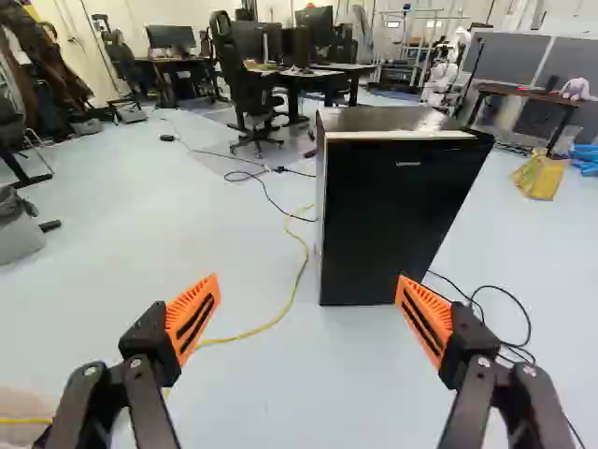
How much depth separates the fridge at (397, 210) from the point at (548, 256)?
about 621mm
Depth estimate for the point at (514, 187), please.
about 2027mm
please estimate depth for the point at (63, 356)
about 901mm
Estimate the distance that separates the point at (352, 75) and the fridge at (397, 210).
about 1881mm
